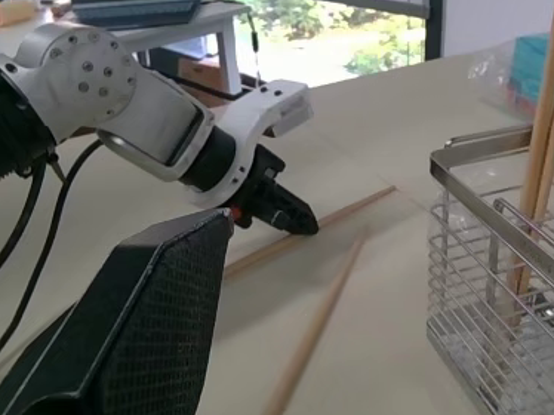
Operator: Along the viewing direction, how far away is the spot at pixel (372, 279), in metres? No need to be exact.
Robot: 0.43 m.
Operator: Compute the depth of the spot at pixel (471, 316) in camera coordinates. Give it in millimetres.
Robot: 334 mm.
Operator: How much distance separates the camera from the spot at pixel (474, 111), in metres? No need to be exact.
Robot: 0.70 m.
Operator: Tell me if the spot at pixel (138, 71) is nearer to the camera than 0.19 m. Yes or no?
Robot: No.
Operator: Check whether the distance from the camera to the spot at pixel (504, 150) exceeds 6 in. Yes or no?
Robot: Yes.
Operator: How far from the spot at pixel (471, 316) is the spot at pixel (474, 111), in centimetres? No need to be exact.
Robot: 42 cm.
